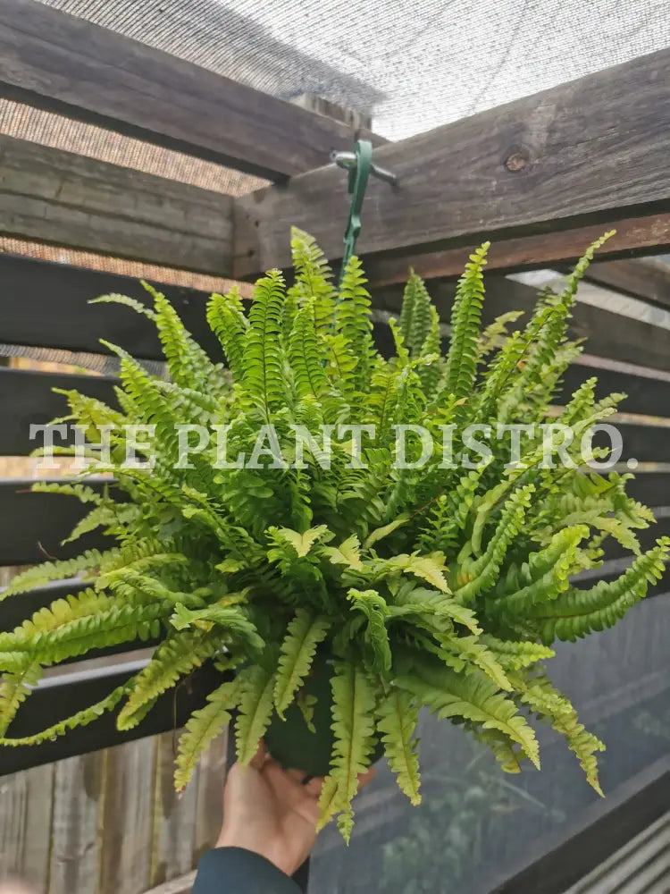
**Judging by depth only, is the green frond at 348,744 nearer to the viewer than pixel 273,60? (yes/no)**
Yes.

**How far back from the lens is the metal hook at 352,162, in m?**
Around 1.105 m.

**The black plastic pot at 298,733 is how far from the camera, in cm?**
Around 88.5 cm.

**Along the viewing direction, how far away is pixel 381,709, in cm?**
Around 81.6 cm.

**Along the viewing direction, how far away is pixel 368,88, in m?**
Around 1.259 m.

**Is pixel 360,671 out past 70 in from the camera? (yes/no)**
No.

